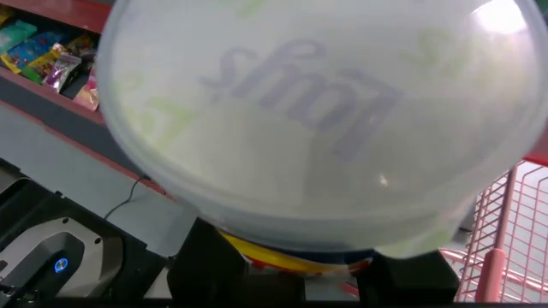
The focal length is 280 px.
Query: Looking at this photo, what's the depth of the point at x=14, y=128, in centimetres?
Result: 149.3 centimetres
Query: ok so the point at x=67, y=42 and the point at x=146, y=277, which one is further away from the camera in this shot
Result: The point at x=67, y=42
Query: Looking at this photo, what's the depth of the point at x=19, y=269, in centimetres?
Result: 32.9 centimetres
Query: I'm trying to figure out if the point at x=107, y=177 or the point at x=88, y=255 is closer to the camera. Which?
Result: The point at x=88, y=255
